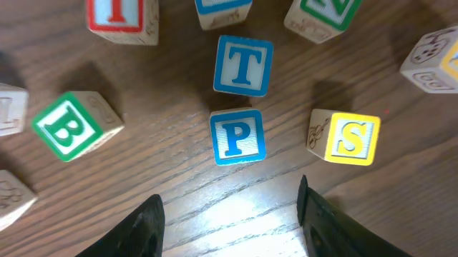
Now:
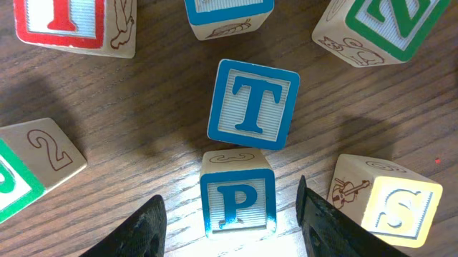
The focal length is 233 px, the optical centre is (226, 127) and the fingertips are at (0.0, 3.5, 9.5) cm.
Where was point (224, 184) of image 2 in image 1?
[226, 122]
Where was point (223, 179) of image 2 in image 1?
[226, 118]
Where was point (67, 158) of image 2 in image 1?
[112, 118]
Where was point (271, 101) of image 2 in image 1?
[255, 62]
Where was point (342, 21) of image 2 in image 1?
[299, 7]
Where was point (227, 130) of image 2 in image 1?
[227, 84]
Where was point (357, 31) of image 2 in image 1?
[309, 13]
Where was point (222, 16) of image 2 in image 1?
[219, 8]
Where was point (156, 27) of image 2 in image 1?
[172, 23]
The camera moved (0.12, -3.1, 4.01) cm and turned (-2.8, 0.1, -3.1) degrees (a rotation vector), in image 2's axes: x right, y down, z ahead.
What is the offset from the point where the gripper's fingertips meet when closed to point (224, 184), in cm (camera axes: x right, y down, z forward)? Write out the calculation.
Same point in image 1: (226, 122)
Lens distortion: small
Without the rotation = (226, 122) rotated by (2.8, -0.1, 3.1) degrees = (226, 111)
Disparity in y = 111 - 184 = -73 px
Pixels from centre = 111 - 127 = -16 px
Depth = (focal length * move down - pixels from centre * move ahead) / disparity = (233 * (-3.1) - (-16) * 4.01) / (-73) = (-722.3 - (-64.16)) / (-73) = -658.14 / (-73) = 9.0 cm
Right of the camera = (x - centre x) * depth / focal length = (224 - 226) * 9.0 / 233 = -0.1 cm
Down from the camera = (y - centre y) * depth / focal length = (184 - 127) * 9.0 / 233 = 2.2 cm
Offset = (right, down, depth) - fingertips = (-0.1, 2.2, 9.0) - (0.0, 3.5, 9.5) = (-0.1, -1.3, -0.5) cm
Between the fingers? maybe
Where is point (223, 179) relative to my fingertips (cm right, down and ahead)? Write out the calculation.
Same point in image 1: (226, 118)
Lens distortion: small
Without the rotation = (226, 118) rotated by (2.8, -0.1, 3.1) degrees = (226, 107)
Disparity in y = 107 - 179 = -72 px
Pixels from centre = 107 - 127 = -20 px
Depth = (focal length * move down - pixels from centre * move ahead) / disparity = (233 * (-3.1) - (-20) * 4.01) / (-72) = (-722.3 - (-80.2)) / (-72) = -642.1 / (-72) = 8.9 cm
Right of the camera = (x - centre x) * depth / focal length = (223 - 226) * 8.9 / 233 = -0.1 cm
Down from the camera = (y - centre y) * depth / focal length = (179 - 127) * 8.9 / 233 = 2.0 cm
Offset = (right, down, depth) - fingertips = (-0.1, 2.0, 8.9) - (0.0, 3.5, 9.5) = (-0.1, -1.5, -0.6) cm
Between the fingers? maybe
